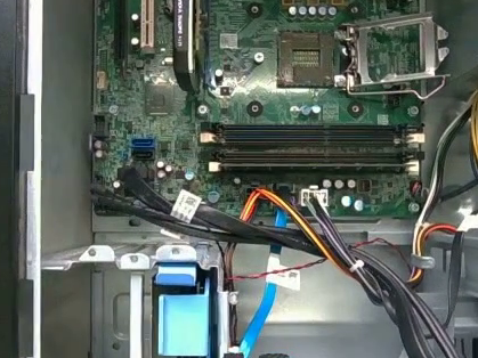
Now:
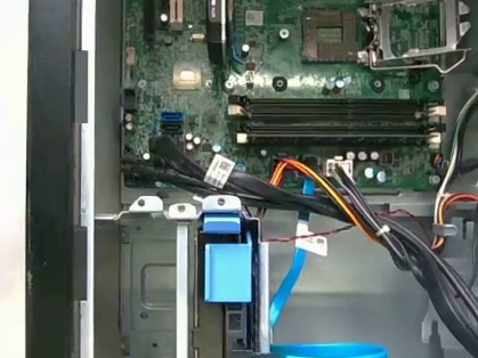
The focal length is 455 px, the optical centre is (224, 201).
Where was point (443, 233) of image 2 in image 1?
[420, 265]
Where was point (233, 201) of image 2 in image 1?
[188, 251]
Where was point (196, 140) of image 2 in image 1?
[168, 168]
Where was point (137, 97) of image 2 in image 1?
[108, 123]
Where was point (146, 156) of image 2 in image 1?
[116, 185]
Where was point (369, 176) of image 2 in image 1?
[346, 204]
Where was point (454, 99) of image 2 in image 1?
[435, 123]
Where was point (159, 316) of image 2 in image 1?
hidden
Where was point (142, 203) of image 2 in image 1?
[92, 253]
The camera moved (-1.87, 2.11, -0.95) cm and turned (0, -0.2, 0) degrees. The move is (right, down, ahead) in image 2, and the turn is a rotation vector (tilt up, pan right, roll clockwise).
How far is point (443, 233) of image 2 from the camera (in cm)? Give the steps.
Match in image 1: (420, 265)
Lens distortion: small
With the camera's turn undone = (420, 265) rotated by (0, 0.2, 0) degrees = (422, 265)
Disparity in y = 265 − 233 = 32 px
Pixels from centre = 265 − 201 = 64 px
Depth = (focal length × move down − pixels from centre × move ahead) ÷ disparity = (455 × 2.11 − 64 × (-0.95)) ÷ 32 = (960.05 − (-60.8)) ÷ 32 = 1020.85 ÷ 32 = 31.9 cm
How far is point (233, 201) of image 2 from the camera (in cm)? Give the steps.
Match in image 1: (188, 251)
Lens distortion: small
With the camera's turn undone = (188, 251) rotated by (0, 0.2, 0) degrees = (190, 251)
Disparity in y = 251 − 201 = 50 px
Pixels from centre = 251 − 201 = 50 px
Depth = (focal length × move down − pixels from centre × move ahead) ÷ disparity = (455 × 2.11 − 50 × (-0.95)) ÷ 50 = (960.05 − (-47.5)) ÷ 50 = 1007.55 ÷ 50 = 20.2 cm
